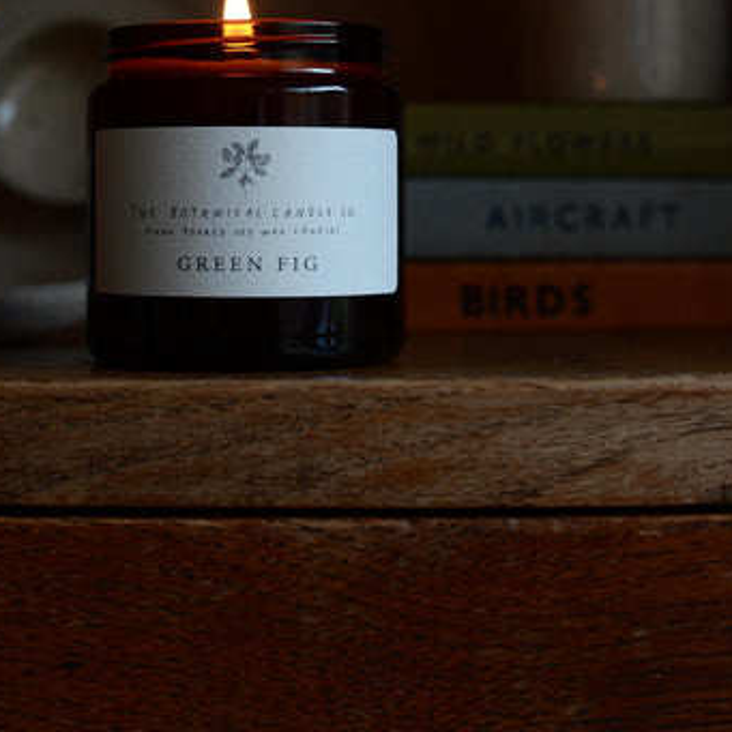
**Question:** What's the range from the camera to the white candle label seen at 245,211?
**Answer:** 475 mm

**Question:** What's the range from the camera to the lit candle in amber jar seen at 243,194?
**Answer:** 476 mm

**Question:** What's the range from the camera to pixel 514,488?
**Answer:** 460 mm

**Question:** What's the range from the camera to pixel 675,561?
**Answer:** 461 mm

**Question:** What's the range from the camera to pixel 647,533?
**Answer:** 461 mm

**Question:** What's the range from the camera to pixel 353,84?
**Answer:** 484 mm

